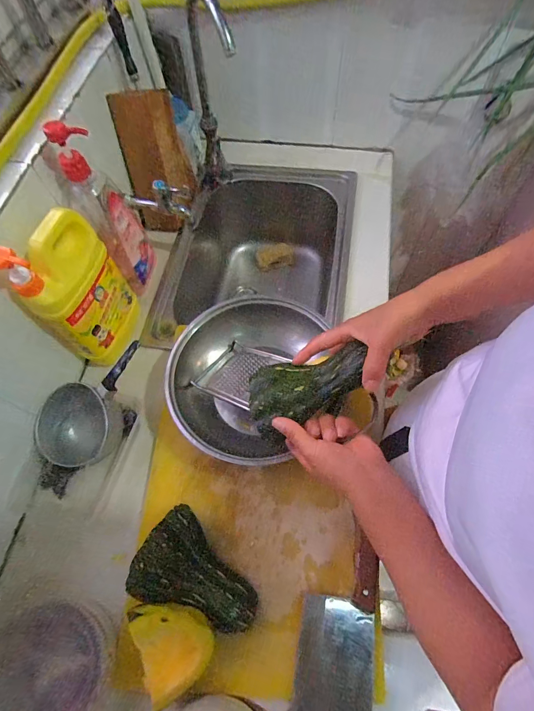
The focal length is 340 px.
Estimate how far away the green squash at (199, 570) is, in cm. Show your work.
Endpoints: (159, 521), (247, 630)
Physical span ≈ 18.1 cm
Span in the image = √((247 - 159)² + (630 - 521)²) = 140 px
Distance = focal length · physical span / span in the image = 340 · 18.1 / 140 = 44.0 cm
